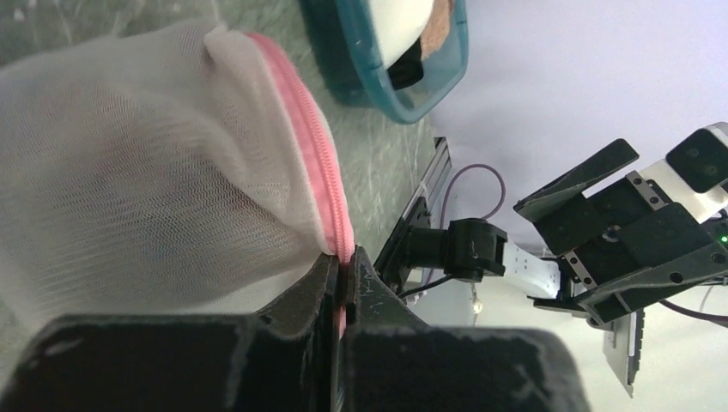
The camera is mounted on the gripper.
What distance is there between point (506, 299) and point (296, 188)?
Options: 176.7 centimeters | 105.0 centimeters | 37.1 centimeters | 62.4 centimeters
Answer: 105.0 centimeters
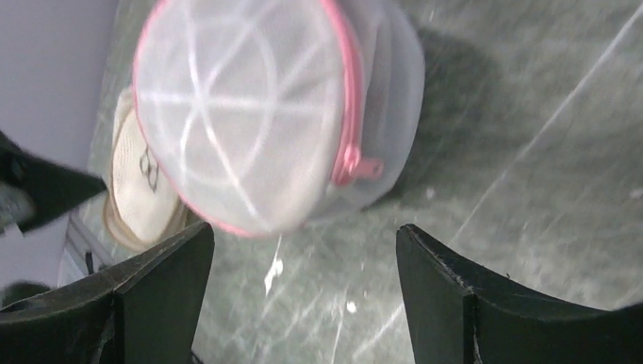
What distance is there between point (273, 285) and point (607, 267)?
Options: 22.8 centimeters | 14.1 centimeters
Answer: 22.8 centimeters
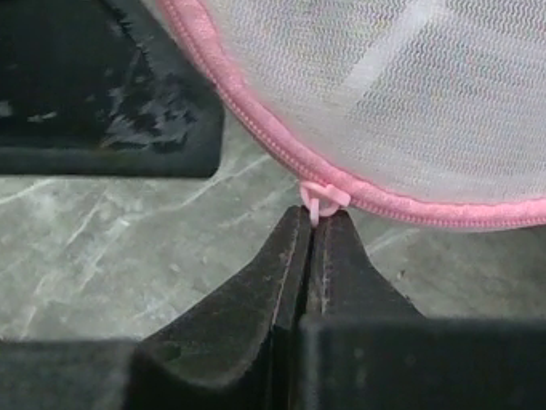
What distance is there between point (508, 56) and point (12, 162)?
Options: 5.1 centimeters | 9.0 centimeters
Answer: 9.0 centimeters
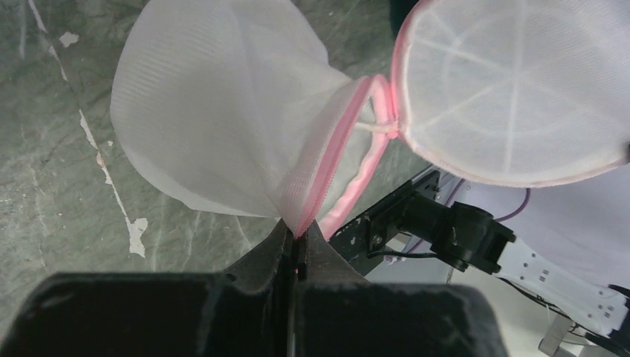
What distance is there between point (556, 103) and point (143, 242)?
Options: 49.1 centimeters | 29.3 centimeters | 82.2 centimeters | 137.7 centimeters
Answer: 29.3 centimeters
